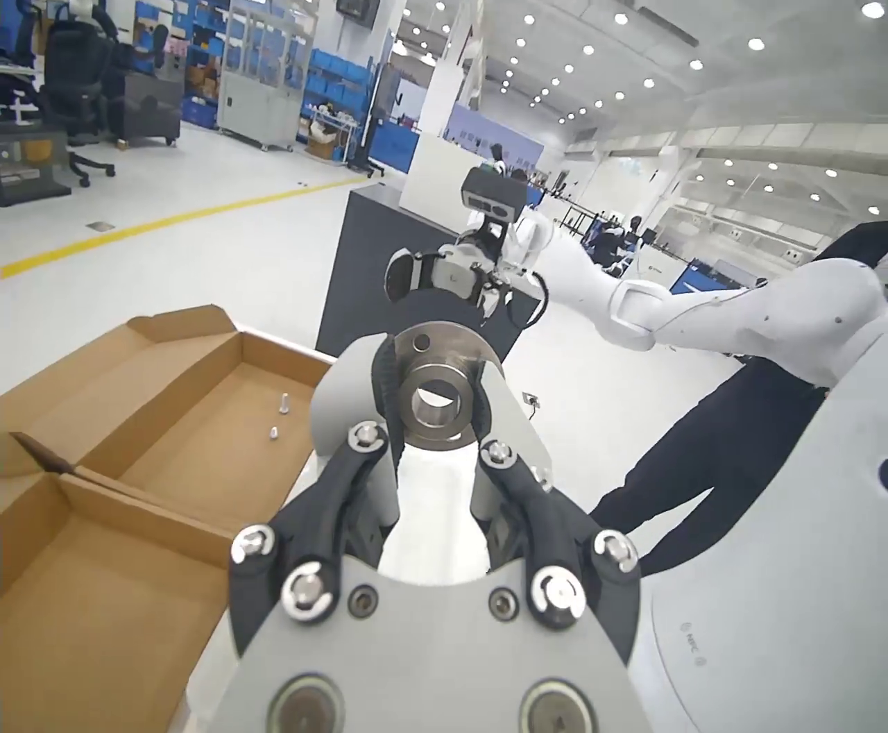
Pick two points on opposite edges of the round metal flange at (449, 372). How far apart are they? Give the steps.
True size ≈ 5.3 cm
Endpoints: (446, 321), (455, 449)
Size in the image = √((455 - 446)² + (449 - 321)²) = 128 px
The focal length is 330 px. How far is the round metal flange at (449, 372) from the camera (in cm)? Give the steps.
Depth = focal length × true size / size in the image = 330 × 5.3 / 128 = 13.7 cm
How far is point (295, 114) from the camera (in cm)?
513.1
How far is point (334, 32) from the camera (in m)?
5.042
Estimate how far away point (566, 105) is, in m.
6.391
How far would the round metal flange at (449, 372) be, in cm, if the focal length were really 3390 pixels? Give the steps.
Depth = focal length × true size / size in the image = 3390 × 5.3 / 128 = 140.4 cm
